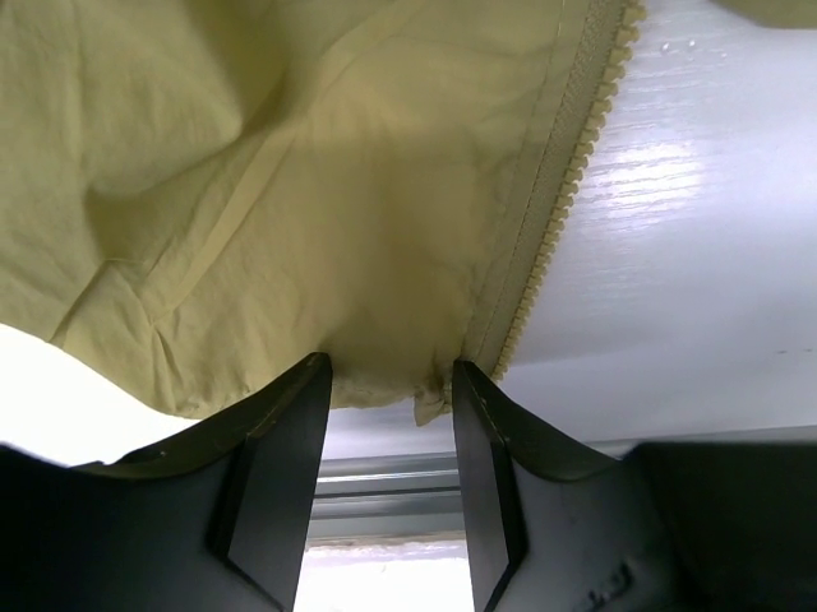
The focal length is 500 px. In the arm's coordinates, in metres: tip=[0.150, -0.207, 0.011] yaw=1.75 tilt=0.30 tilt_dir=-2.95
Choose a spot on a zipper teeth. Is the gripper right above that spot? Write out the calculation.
Zipper teeth: at (568, 184)
Where the gripper would land: (388, 365)
Offset right in the image ≈ 0.044 m
Offset up in the image ≈ 0.056 m
Image right, in the arm's axes = (cos(yaw), sin(yaw)) = (cos(1.75), sin(1.75)) = (-0.178, 0.984)
Image up, in the arm's axes = (-sin(yaw), cos(yaw)) = (-0.984, -0.178)
Move = offset right × image right + offset up × image up = 0.044 × (-0.178, 0.984) + 0.056 × (-0.984, -0.178) = (-0.063, 0.033) m
Target = tip + move = (0.150, -0.207) + (-0.063, 0.033) = (0.087, -0.174) m
Distance to move = √((-0.063)² + 0.033²) = 0.071 m
Lined up (within 0.02 m)? 0.071 ≥ 0.02, so no
